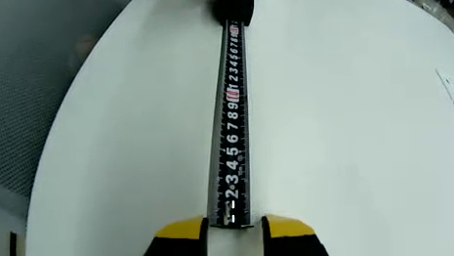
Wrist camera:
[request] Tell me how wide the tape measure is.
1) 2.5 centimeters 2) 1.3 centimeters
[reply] 1
